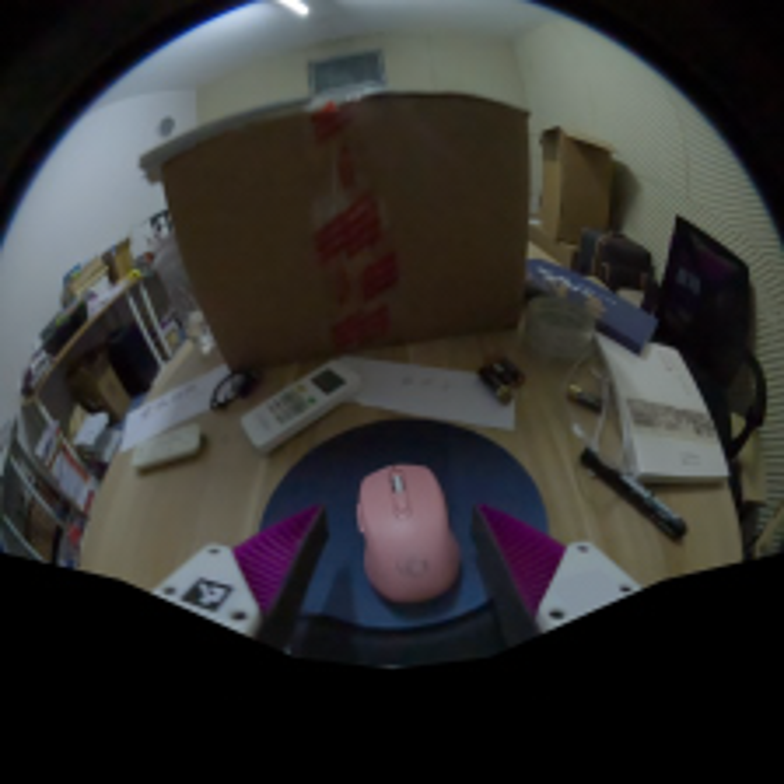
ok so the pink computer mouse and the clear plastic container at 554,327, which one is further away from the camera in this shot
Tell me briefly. The clear plastic container is deeper.
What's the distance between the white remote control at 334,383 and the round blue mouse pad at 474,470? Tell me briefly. 17.4cm
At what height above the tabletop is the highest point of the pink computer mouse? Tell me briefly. Its top is 4.2cm up.
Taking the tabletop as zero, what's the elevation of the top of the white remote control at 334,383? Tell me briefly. It reaches 1.9cm.
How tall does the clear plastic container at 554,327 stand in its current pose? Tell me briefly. I'd say 5.4cm.
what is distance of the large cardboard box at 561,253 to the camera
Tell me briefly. It's roughly 160.2cm from the lens.
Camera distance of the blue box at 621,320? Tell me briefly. 36.8cm.
